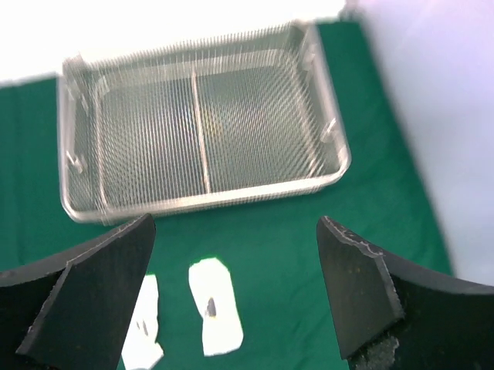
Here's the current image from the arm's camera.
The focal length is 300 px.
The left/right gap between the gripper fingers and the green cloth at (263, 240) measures 1.1 inches to the right.
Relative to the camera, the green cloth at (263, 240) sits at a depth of 16.7 inches.
